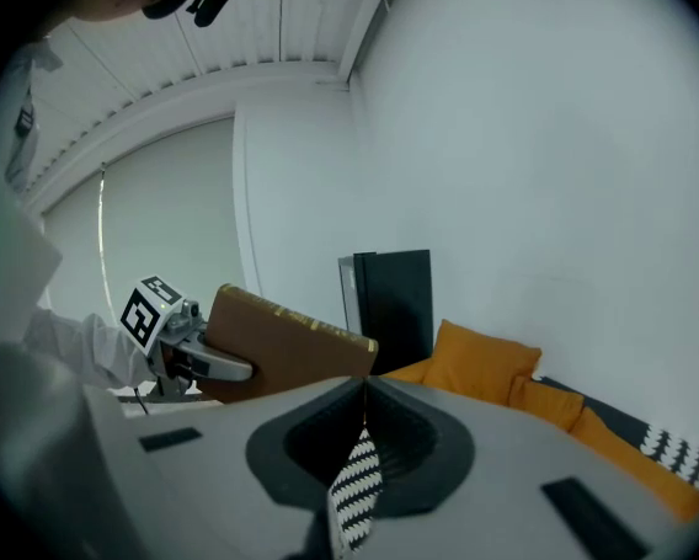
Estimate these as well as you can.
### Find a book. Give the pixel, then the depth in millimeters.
(x=288, y=348), 211 mm

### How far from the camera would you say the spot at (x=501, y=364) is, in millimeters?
411 mm

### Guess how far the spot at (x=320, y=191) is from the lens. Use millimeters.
1366 mm

